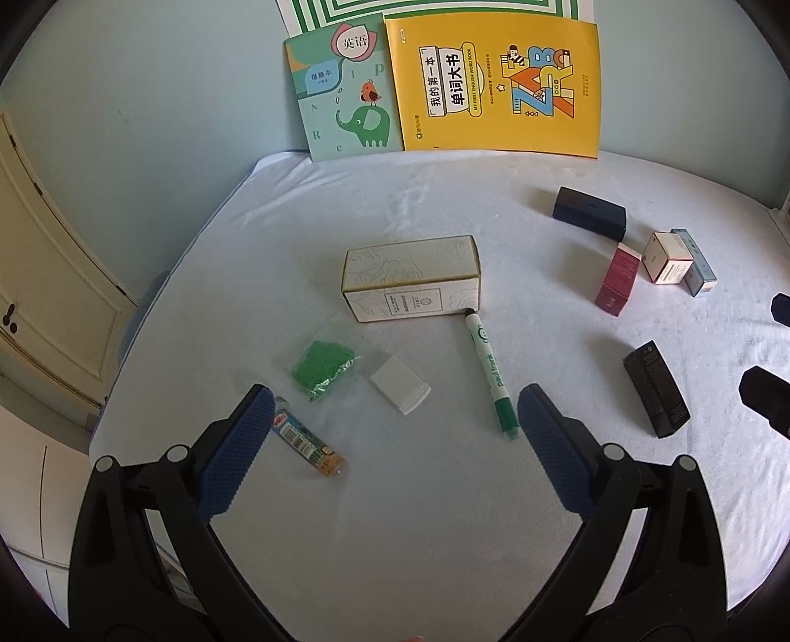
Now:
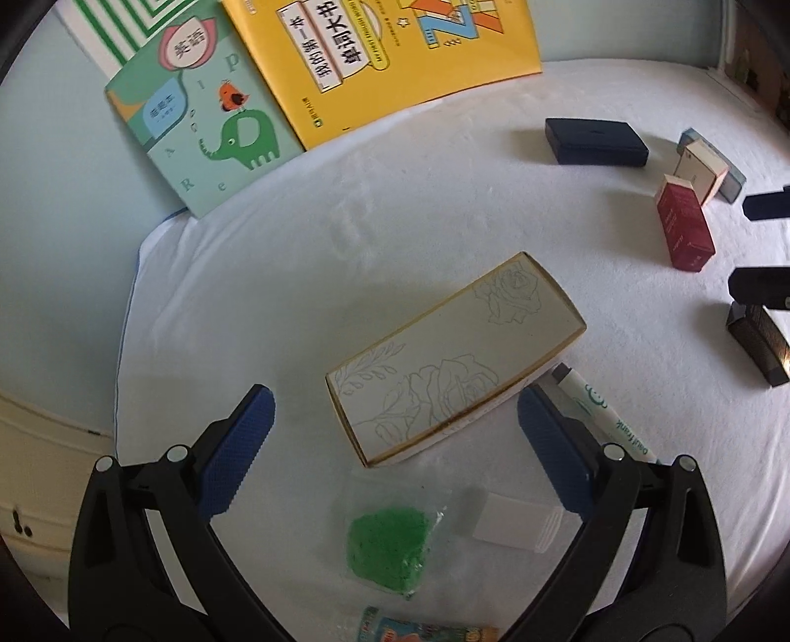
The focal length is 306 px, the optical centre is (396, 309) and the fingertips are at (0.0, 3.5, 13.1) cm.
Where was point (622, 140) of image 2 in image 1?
[609, 216]
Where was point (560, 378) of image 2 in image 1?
[467, 314]
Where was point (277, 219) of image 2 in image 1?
[366, 184]
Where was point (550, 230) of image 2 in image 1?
[515, 249]
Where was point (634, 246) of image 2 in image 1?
[571, 281]
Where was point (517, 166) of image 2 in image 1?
[522, 209]
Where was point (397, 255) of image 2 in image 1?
[418, 228]
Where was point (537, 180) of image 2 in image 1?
[529, 221]
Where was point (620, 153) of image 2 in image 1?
[600, 223]
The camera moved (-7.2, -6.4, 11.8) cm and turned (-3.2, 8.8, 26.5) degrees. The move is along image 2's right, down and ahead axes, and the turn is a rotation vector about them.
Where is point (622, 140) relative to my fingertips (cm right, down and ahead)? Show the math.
Match in image 1: (609, 216)
Lens distortion: too large to triangulate
Depth ≈ 17.7 cm
Right of the camera ≈ 19.4 cm
Down from the camera ≈ -14.5 cm
From the fingertips = (right, down, depth) − fingertips = (19.4, -14.5, 17.7) − (0.0, 3.5, 13.1) = (19.4, -18.0, 4.6) cm
Is that point where the fingertips would close? no
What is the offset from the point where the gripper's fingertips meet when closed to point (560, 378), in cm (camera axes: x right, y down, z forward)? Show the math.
Match in image 1: (467, 314)
Lens distortion: too large to triangulate
Depth ≈ 14.3 cm
Right of the camera ≈ 8.7 cm
Down from the camera ≈ 3.7 cm
From the fingertips = (right, down, depth) − fingertips = (8.7, 3.7, 14.3) − (0.0, 3.5, 13.1) = (8.7, 0.2, 1.2) cm
Is that point where the fingertips would close? no
